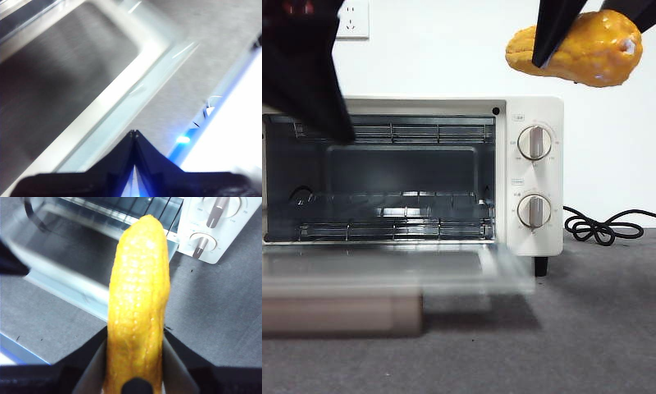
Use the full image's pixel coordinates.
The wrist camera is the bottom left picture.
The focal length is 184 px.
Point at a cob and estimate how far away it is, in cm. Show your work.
Location: (139, 303)
Edge pixels: (133, 377), (144, 216)
Apparent size = sqrt((144 - 133)**2 + (377 - 216)**2) = 161 px
Actual size ~ 8.8 cm
Distance = focal length * actual size / apparent size = 184 * 8.8 / 161 = 10.1 cm
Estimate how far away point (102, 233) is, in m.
0.367
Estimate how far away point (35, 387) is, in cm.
5.3
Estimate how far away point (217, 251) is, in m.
0.262
